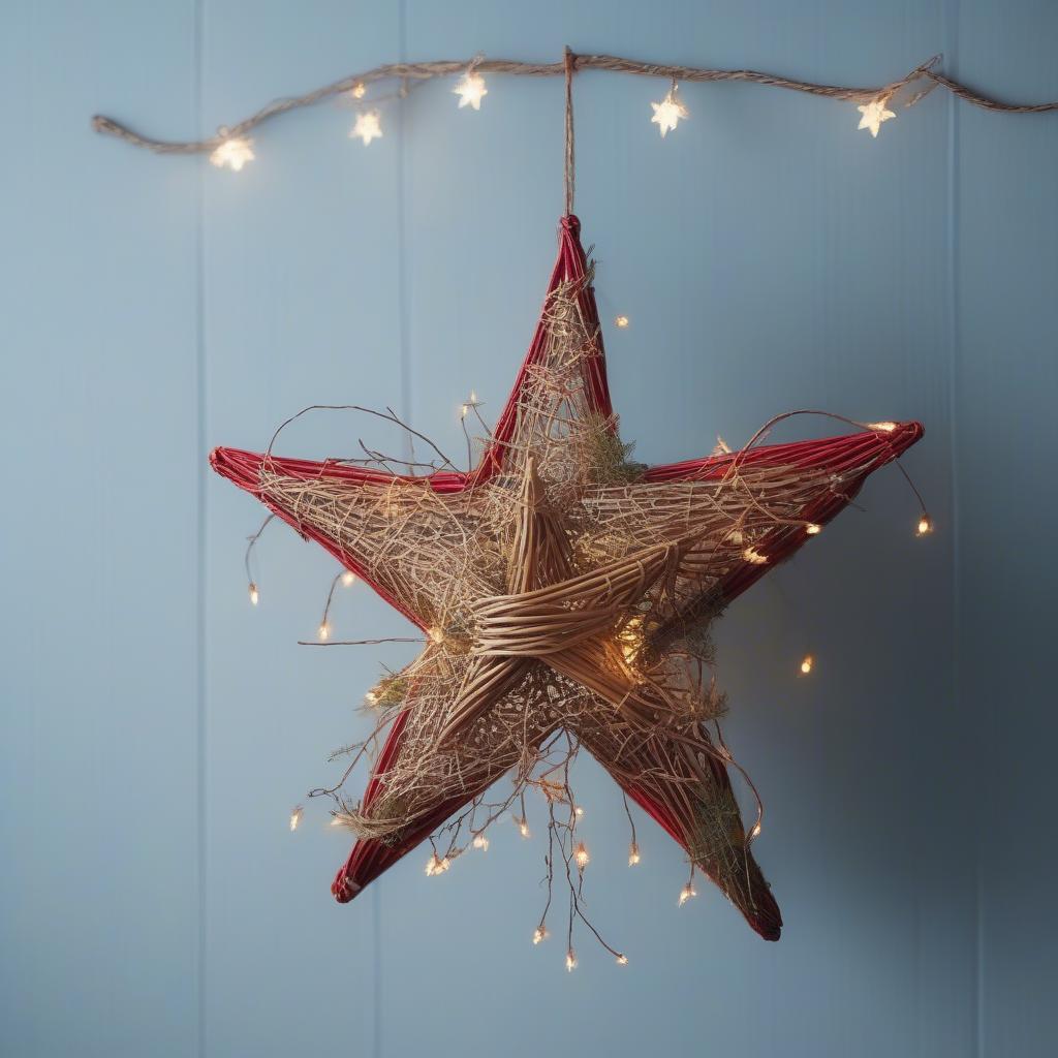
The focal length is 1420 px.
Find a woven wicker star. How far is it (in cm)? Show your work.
Location: (565, 597)
Opposite edges: (348, 898), (755, 443)
Span in the image = √((755 - 348)² + (898 - 443)²) = 610 px
True span ≈ 34.0 cm
Depth = focal length · true span / span in the image = 1420 · 34.0 / 610 = 79.1 cm
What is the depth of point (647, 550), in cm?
74.4
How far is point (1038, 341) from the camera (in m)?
0.946
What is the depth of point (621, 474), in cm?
80.9
